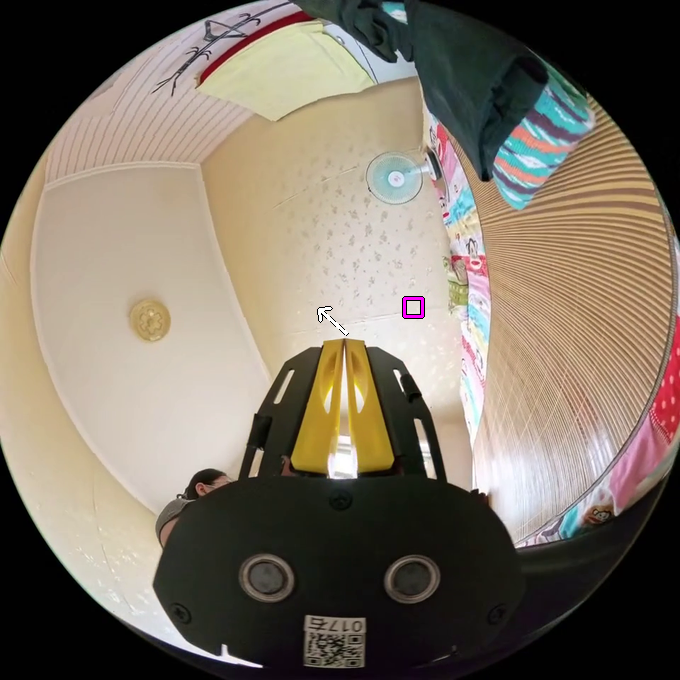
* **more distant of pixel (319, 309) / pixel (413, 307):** Pixel (319, 309).
